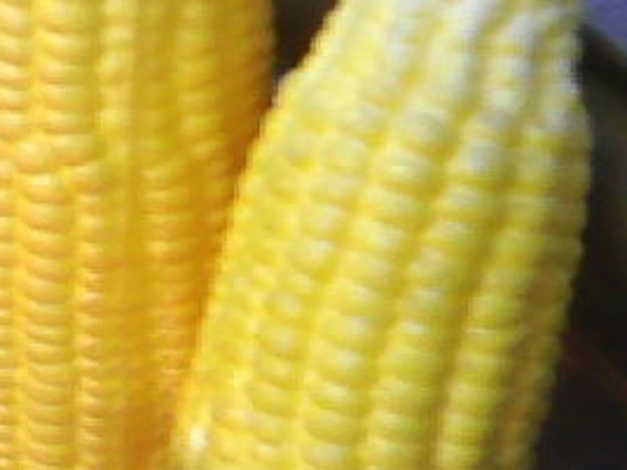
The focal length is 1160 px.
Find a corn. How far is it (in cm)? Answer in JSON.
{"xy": [366, 396], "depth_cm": 14.2}
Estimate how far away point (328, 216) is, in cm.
13.9
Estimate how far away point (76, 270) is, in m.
0.167
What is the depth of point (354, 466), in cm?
14.5
